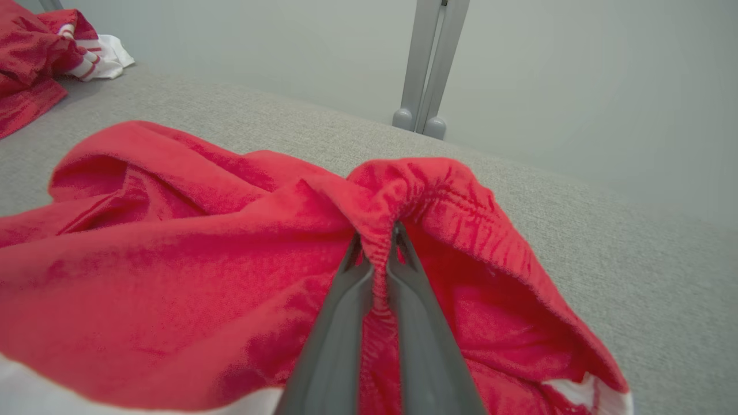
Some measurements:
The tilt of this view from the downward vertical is 46 deg.
